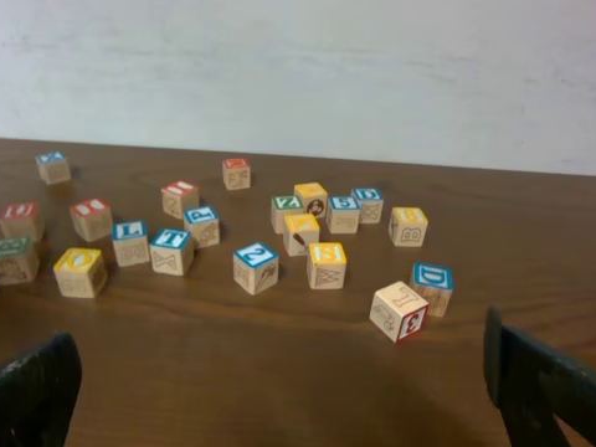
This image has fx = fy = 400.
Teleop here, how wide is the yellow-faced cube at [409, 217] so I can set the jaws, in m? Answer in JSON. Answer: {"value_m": 0.037}
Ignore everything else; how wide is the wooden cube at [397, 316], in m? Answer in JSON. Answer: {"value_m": 0.046}
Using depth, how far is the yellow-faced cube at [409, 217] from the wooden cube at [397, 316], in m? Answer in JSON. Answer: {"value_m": 0.138}
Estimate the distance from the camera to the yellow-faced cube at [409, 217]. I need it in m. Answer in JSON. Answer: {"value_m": 0.408}
